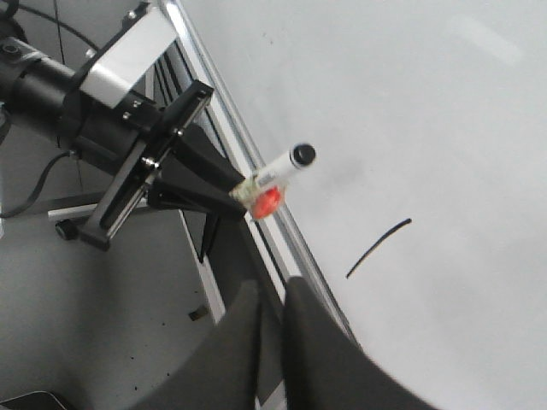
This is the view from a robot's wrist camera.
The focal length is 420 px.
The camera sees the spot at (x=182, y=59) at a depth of 72.7 cm.
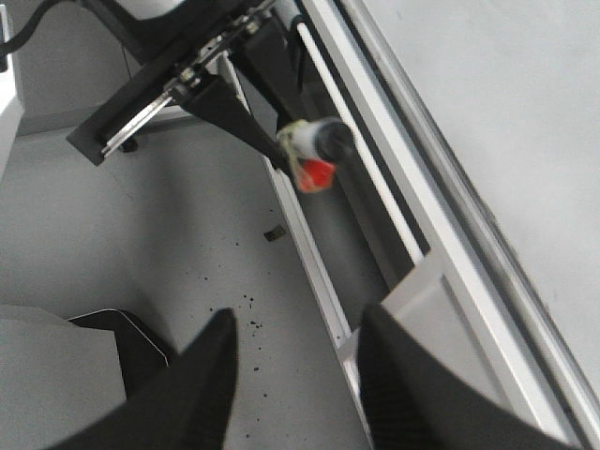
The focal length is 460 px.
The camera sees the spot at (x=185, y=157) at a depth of 128.8 cm.
